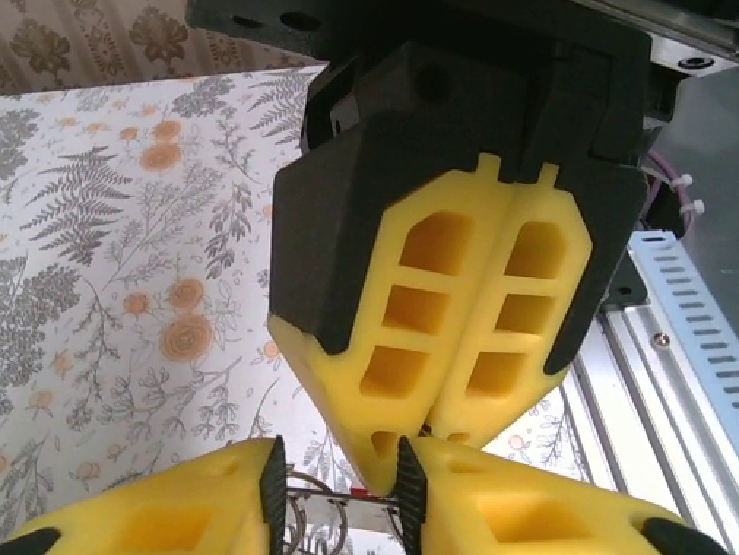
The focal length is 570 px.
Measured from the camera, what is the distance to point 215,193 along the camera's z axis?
0.506 m

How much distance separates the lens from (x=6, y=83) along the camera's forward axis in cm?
66.7

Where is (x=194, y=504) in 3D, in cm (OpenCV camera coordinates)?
(-2.2, 2.8, 7.1)

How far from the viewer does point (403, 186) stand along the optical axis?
0.277 ft

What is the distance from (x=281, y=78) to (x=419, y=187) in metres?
0.575

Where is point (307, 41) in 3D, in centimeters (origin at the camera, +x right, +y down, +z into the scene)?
(-1.1, -4.0, 9.5)

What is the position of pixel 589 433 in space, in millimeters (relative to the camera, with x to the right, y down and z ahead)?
(137, 97, 364)

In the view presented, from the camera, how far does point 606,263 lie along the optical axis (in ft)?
0.339

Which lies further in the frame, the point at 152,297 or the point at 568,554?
the point at 152,297

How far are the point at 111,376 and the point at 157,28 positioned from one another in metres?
0.432

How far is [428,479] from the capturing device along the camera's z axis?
0.262ft

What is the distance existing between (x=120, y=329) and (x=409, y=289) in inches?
14.88

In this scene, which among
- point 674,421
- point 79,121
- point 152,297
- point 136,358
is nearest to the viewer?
point 674,421

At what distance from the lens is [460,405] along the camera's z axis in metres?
0.104

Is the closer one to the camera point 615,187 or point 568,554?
point 568,554

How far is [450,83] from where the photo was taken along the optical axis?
0.085m

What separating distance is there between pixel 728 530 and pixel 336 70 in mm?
351

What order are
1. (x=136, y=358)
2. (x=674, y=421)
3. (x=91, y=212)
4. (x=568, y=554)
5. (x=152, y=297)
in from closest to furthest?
1. (x=568, y=554)
2. (x=674, y=421)
3. (x=136, y=358)
4. (x=152, y=297)
5. (x=91, y=212)

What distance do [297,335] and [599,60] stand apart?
2.62 inches

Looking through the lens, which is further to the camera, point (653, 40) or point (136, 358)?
point (136, 358)

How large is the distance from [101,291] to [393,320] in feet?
1.334

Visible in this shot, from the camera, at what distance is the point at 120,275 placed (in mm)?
452

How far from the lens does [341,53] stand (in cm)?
9.8
